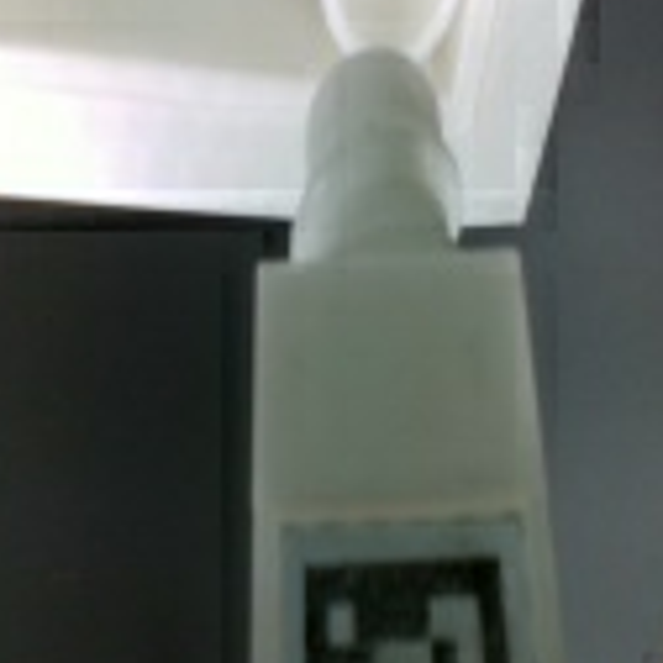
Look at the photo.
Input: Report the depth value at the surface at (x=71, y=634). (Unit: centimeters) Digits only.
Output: 36.1
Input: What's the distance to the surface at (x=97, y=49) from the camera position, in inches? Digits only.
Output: 8.1
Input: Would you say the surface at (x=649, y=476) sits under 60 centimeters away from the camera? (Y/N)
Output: Y
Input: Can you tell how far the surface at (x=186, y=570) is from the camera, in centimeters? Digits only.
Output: 34.6
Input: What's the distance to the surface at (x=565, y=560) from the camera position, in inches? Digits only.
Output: 14.4
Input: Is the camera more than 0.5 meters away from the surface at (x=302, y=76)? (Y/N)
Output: N
